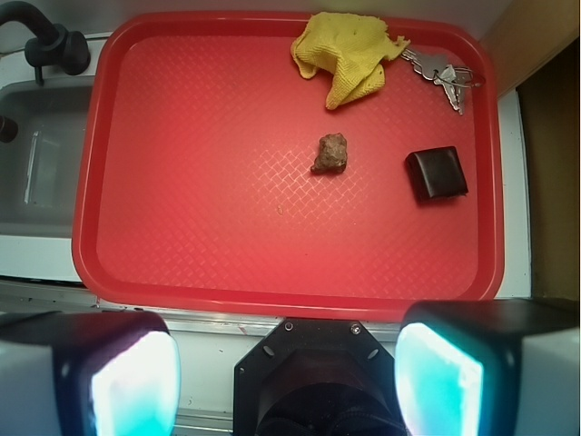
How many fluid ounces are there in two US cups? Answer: There are 16 US fluid ounces in two US cups.
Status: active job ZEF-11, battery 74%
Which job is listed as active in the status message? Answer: The active job is ZEF-11.
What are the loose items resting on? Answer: They are resting on a red tray with a textured surface.
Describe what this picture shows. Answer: A gripper's view from above shows a red tray holding a crumpled yellow cloth, some keys, a dark block and a small brown lump, with a grey sink to the left.
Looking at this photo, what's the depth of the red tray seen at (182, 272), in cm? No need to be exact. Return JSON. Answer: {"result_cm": 29}
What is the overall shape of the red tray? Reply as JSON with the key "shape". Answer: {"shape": "rounded rectangle"}
